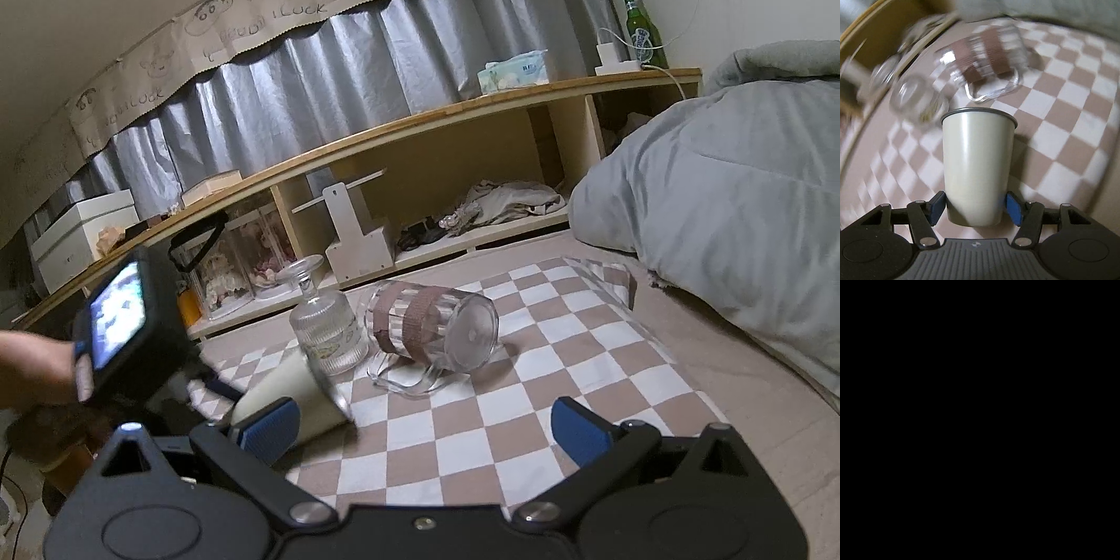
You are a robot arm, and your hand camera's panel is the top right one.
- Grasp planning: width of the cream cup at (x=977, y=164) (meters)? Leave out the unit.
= 0.057
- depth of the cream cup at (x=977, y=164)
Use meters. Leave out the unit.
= 0.122
